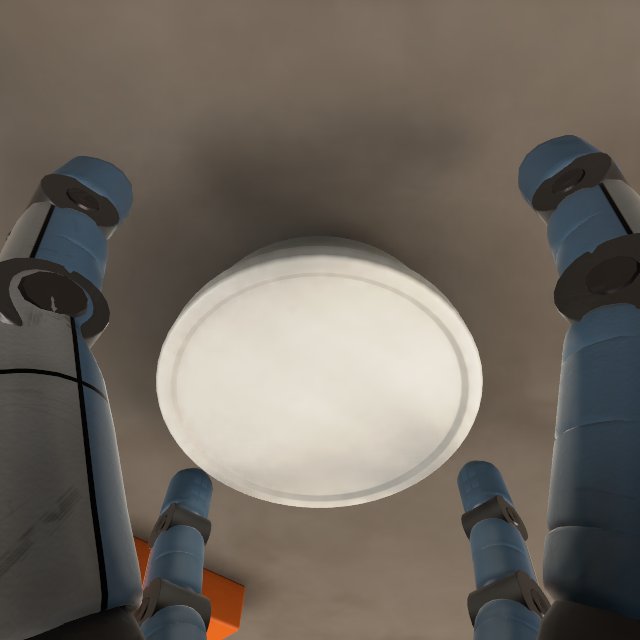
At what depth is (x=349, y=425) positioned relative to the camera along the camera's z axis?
0.15 meters

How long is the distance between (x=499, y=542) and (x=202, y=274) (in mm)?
139

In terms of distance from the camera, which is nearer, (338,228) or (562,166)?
(562,166)

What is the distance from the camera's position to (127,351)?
17.0cm

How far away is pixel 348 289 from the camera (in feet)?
0.39

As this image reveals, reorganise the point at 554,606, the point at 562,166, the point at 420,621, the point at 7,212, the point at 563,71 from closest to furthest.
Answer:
the point at 554,606 → the point at 562,166 → the point at 563,71 → the point at 7,212 → the point at 420,621

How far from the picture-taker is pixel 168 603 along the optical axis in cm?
11.0

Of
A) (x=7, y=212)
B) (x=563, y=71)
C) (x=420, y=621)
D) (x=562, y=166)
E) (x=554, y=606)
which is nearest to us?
(x=554, y=606)

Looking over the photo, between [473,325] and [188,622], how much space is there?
139mm

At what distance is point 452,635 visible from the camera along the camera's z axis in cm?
30.2

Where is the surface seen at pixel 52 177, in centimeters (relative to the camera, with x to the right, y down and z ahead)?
(-5.7, -3.0, 8.4)

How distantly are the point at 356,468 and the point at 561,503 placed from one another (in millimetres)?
118

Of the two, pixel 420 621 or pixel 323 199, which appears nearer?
pixel 323 199

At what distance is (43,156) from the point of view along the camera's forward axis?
13.1cm

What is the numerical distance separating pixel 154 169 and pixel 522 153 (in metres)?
0.12

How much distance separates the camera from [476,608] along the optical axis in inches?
4.45

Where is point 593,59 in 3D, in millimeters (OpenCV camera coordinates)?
(82, -78, 117)

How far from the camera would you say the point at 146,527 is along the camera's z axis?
23.3 cm

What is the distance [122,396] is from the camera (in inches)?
7.19

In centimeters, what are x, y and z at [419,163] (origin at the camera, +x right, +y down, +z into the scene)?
(3.3, -5.3, 13.2)

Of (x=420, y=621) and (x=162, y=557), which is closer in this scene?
(x=162, y=557)

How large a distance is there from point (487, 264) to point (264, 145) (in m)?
0.09

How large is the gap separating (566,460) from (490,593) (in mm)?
90
